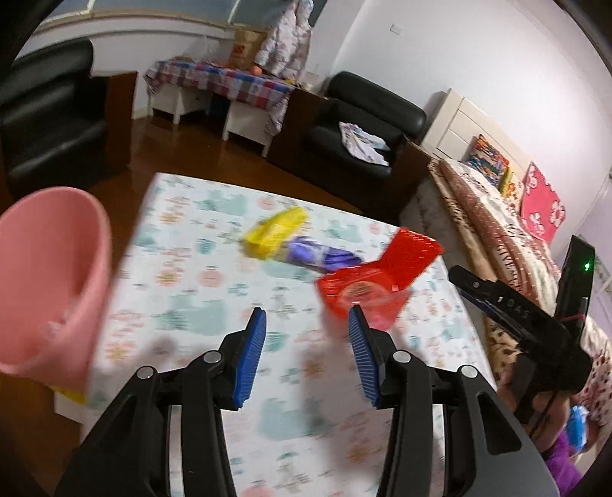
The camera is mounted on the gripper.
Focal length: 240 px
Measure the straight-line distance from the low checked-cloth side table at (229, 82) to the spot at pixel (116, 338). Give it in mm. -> The distance is about 1655 millimetres.
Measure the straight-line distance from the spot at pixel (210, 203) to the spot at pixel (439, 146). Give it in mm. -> The distance is about 1905 millimetres.
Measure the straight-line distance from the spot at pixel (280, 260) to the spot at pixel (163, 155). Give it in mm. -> The distance is about 1371 millimetres.
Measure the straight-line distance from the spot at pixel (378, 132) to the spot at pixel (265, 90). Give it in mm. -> The distance is about 848 millimetres.
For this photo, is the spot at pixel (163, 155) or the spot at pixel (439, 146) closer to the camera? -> The spot at pixel (163, 155) is nearer.
